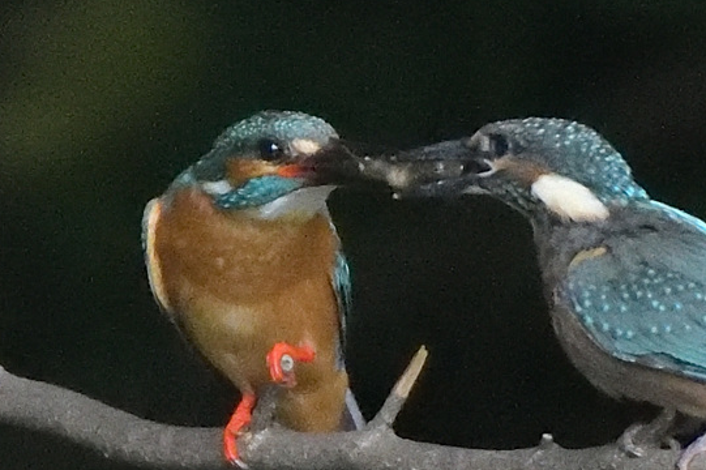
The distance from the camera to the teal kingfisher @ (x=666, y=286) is 57.0 centimetres.
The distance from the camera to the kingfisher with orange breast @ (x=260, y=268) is 69.0 centimetres.
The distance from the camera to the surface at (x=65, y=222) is 86.3 centimetres.
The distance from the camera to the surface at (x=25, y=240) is 87.5 centimetres.
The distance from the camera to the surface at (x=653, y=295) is 57.0 centimetres.
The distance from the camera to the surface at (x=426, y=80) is 82.0 centimetres.
